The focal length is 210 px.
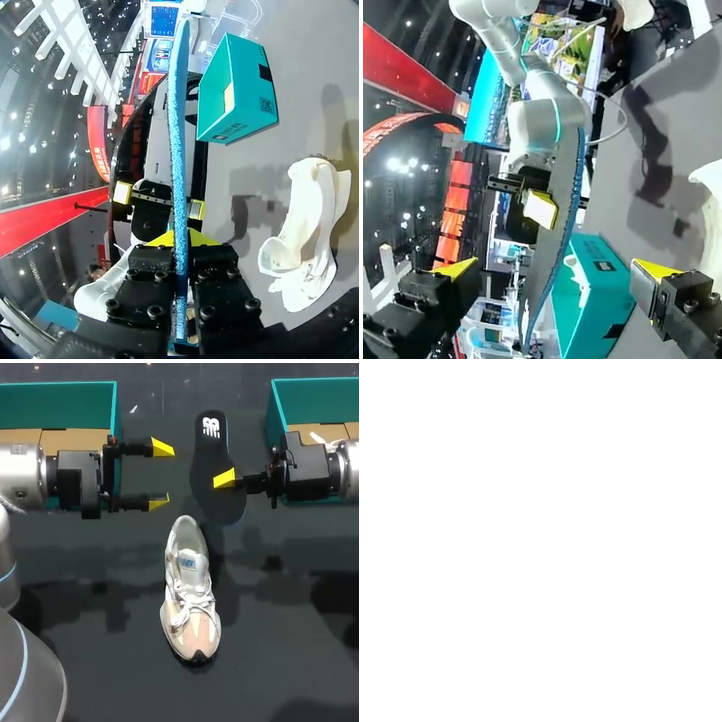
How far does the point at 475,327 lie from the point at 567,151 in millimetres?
6133

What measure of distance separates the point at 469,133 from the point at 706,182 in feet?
7.78

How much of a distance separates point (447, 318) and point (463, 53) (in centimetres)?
751.9

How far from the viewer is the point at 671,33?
134.2cm

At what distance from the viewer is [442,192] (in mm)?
6502

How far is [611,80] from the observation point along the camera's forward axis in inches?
118.85

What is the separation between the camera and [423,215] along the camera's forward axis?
5851mm

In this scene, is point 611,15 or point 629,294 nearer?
point 629,294

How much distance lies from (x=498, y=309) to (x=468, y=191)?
3.86 metres

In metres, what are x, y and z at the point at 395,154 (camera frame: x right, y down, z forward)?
(-3.670, -0.650, 4.159)

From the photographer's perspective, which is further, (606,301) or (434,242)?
(434,242)

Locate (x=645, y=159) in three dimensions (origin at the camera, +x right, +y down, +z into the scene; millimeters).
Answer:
(287, -59, 528)

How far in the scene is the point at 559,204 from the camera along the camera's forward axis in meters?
0.16

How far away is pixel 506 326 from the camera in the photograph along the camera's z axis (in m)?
4.50

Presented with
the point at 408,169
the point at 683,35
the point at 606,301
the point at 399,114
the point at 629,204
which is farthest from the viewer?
the point at 408,169

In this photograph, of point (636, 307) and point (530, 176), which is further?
point (636, 307)

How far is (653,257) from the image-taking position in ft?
1.32

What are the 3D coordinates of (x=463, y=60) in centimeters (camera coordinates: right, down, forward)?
(-276.6, -404.7, 582.3)

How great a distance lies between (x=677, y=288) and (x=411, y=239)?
694.0cm

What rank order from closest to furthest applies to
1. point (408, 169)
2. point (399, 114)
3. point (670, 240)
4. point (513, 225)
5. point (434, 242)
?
point (513, 225), point (670, 240), point (399, 114), point (408, 169), point (434, 242)

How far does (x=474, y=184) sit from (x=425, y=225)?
2235mm

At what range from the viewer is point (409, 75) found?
11.738ft

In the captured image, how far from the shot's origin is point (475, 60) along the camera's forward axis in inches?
250.89
